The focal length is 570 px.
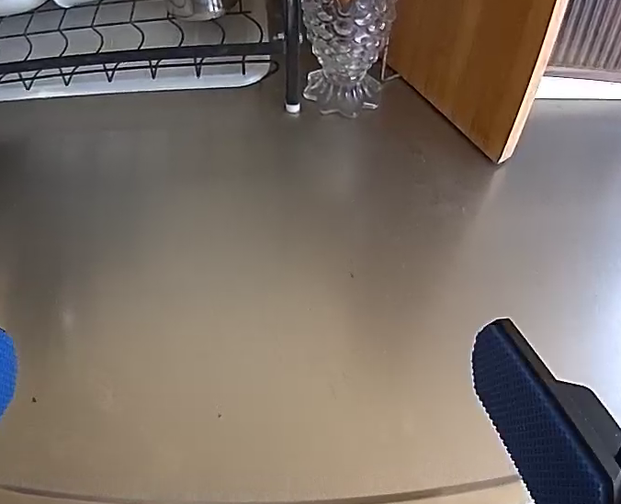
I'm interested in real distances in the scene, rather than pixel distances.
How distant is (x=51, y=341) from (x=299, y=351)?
165 mm

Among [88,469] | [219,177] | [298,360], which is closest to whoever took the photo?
[88,469]

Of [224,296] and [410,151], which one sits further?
[410,151]

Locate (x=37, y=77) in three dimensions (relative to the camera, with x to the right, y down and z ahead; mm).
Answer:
(-234, -147, 428)

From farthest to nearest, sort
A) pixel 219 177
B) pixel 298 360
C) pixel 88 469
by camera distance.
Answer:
pixel 219 177 → pixel 298 360 → pixel 88 469

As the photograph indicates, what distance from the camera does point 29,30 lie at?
0.474 meters

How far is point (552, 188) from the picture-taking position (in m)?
0.439

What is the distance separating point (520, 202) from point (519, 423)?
36.7cm

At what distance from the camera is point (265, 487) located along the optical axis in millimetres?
308

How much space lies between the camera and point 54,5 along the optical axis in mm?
500

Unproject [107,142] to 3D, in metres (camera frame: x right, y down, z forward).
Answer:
(-0.170, -0.090, 0.446)

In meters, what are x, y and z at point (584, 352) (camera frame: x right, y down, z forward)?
(0.192, 0.074, 0.359)

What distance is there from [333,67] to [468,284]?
0.665ft

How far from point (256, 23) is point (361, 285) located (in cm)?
26.1

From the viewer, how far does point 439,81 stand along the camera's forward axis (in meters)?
0.458

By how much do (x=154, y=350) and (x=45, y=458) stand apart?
0.331 ft

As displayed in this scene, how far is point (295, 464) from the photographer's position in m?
0.317

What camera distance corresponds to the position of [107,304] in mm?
367

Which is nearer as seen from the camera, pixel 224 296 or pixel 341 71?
pixel 224 296

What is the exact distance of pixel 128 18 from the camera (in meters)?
0.483

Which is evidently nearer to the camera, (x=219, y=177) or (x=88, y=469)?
(x=88, y=469)

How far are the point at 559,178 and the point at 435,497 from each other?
281 millimetres

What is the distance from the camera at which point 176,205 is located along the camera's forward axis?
1.362 ft
